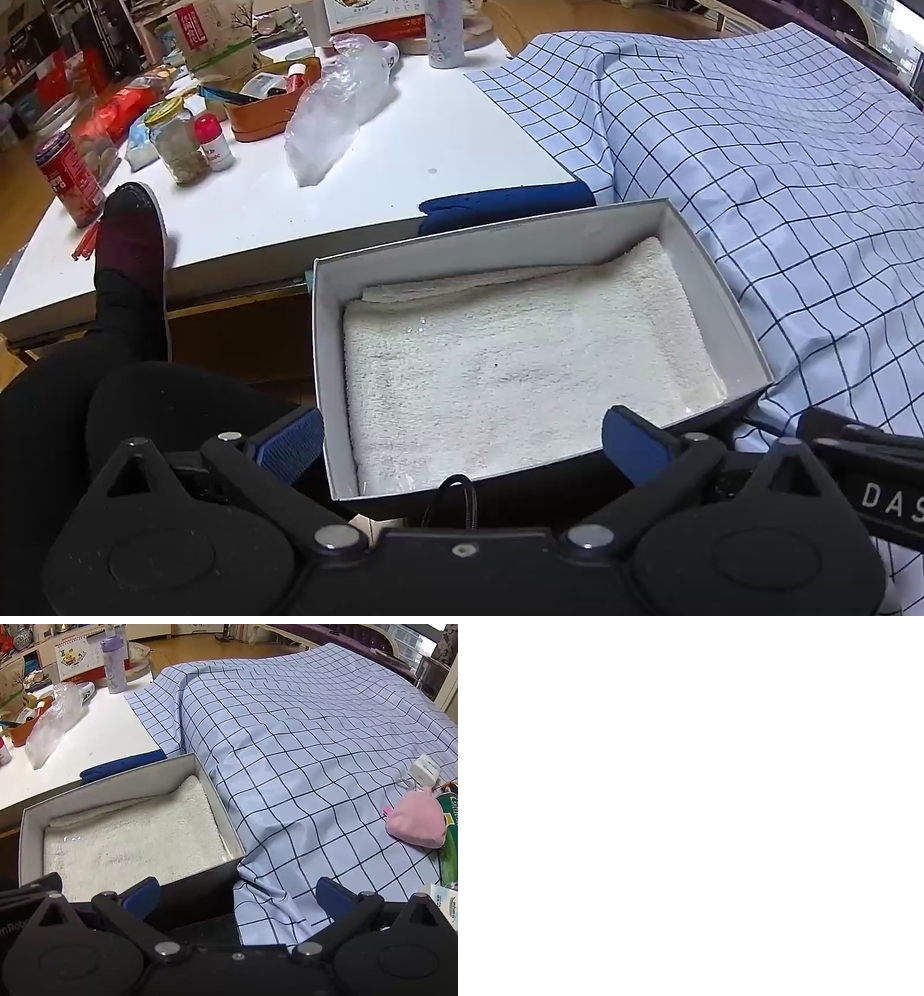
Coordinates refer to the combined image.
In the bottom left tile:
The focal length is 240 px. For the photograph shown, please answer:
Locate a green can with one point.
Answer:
(456, 839)

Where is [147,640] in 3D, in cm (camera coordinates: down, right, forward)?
(-175.8, -85.7, 197.7)

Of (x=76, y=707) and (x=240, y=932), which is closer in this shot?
(x=240, y=932)

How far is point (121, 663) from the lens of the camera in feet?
1.904

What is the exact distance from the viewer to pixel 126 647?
0.623m

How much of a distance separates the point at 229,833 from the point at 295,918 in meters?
0.149

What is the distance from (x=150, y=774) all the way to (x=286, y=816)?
0.756 ft

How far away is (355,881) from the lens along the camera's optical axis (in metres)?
0.239

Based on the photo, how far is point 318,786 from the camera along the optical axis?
0.311m

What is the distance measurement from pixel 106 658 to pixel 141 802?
49.3 cm

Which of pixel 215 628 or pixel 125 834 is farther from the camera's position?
pixel 215 628

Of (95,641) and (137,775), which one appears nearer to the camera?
(137,775)

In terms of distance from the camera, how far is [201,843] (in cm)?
38.1

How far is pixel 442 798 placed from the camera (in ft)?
0.820

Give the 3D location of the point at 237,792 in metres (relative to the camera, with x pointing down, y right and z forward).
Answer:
(-0.023, 0.012, 0.324)

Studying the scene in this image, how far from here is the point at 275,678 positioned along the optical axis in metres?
0.589

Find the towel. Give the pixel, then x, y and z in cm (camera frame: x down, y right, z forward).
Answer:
(129, 843), at (5.4, -16.5, 37.9)

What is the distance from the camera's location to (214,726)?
409 mm

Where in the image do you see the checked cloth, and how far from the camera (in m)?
[298, 752], 0.351 m

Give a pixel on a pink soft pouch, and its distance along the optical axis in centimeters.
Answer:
[417, 821], 23.2 centimeters

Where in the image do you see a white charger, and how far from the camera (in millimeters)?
[424, 773], 307 millimeters

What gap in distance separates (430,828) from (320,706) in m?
0.357
